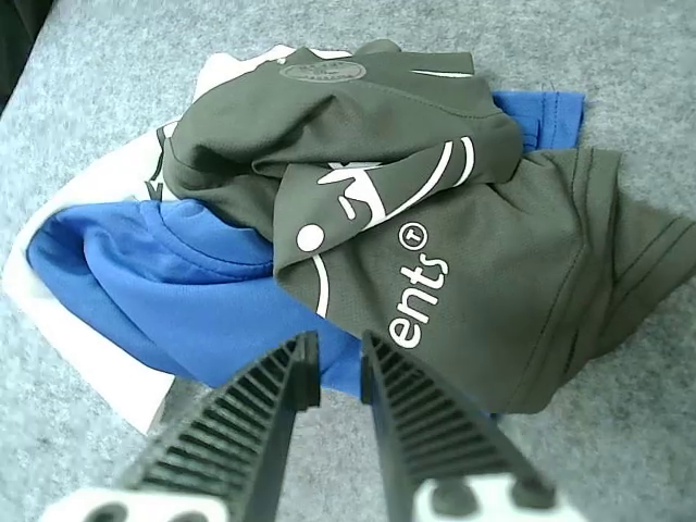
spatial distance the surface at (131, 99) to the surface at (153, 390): 21.7 centimetres
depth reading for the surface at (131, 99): 35.5 centimetres
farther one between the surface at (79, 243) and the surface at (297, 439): The surface at (297, 439)
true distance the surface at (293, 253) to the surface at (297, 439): 12.2 centimetres
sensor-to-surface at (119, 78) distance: 36.4 centimetres
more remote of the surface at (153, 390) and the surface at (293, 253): The surface at (153, 390)
